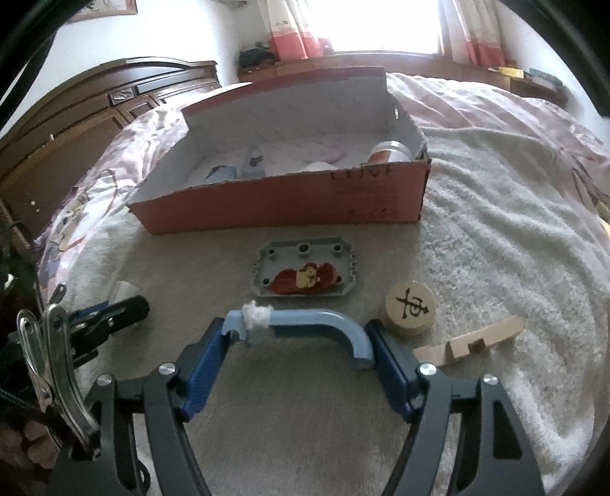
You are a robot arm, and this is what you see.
1. What depth would a depth sensor at the camera report for the surface at column 421, row 213? Tell me briefly.
That's 16.0 cm.
2. How far away from the viewer does the surface at column 232, row 411 sit? Tell me briefly.
The camera is 11.0 cm from the surface at column 232, row 411.
3. What's farther from the viewpoint: the surface at column 403, row 354 or the surface at column 241, row 165? Tell me briefly.
That's the surface at column 241, row 165.
4. Measure the straight-line distance from the surface at column 431, row 300 to the surface at column 190, row 385. Tell me briefly.
I'd say 12.1 cm.
